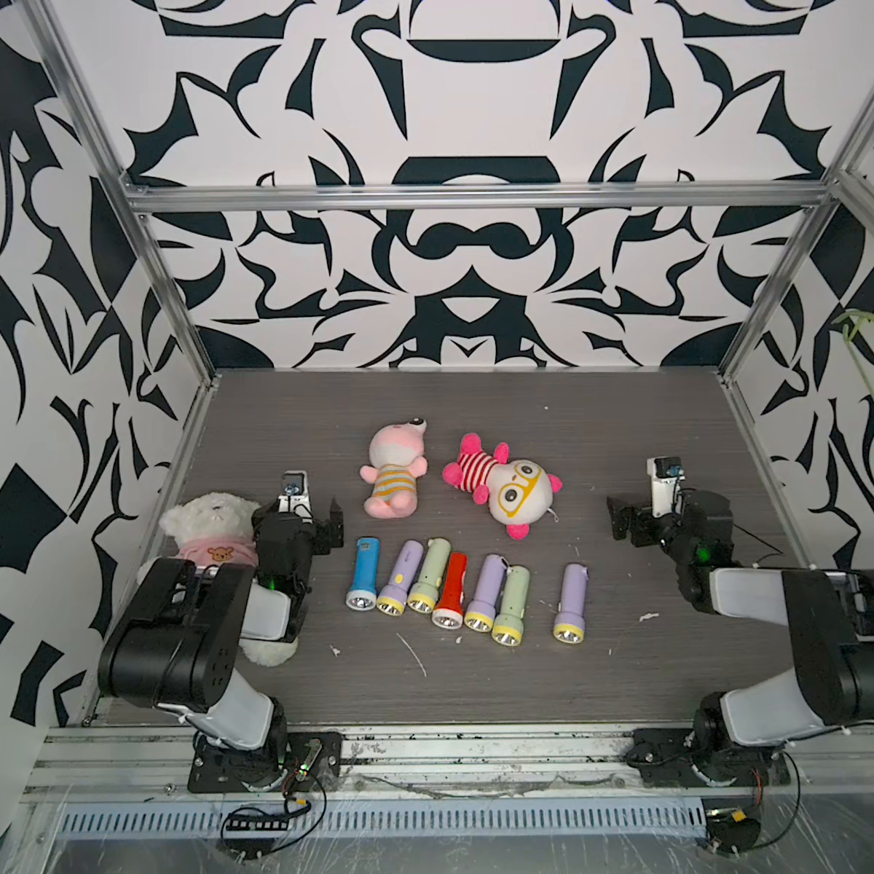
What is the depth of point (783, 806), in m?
0.723
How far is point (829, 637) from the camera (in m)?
0.469
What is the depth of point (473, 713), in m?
0.798
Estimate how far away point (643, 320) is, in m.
1.177
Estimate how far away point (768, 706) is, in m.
0.584
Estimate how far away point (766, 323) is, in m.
1.141
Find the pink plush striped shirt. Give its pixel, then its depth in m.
(399, 457), 0.995 m
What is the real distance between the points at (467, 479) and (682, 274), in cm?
59.2
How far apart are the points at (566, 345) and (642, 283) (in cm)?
20.3
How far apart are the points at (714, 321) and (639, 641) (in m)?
0.693
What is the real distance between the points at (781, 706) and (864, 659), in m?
0.135
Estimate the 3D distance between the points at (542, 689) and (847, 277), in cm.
81.8
